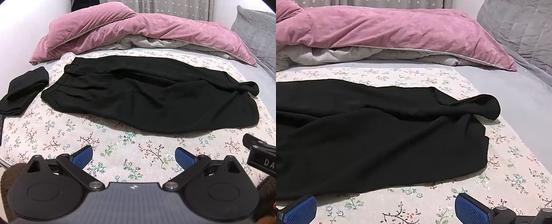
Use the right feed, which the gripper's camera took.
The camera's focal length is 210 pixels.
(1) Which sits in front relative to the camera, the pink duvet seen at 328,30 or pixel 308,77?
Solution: pixel 308,77
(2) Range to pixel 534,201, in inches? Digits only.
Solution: 12
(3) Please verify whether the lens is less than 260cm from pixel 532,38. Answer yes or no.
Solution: Yes.
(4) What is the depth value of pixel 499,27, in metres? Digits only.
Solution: 1.38
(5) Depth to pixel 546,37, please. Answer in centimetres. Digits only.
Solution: 96
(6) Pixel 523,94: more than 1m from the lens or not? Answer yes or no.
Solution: No.
